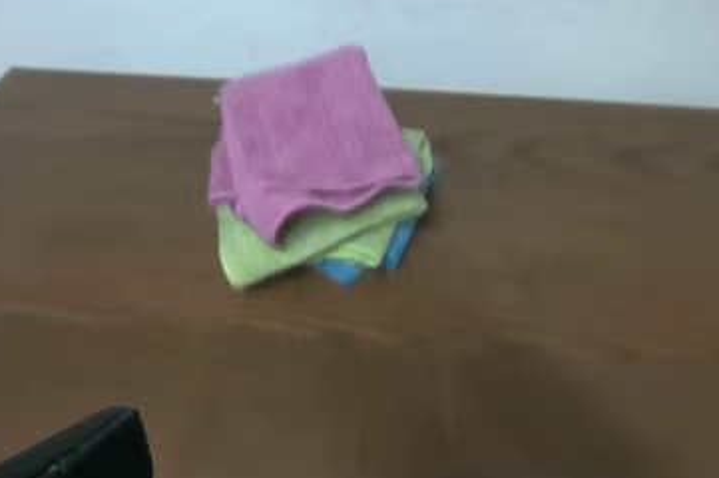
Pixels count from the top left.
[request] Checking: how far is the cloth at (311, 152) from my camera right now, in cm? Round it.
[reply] 50 cm or so.
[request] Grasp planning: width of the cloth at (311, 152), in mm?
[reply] Roughly 148 mm.
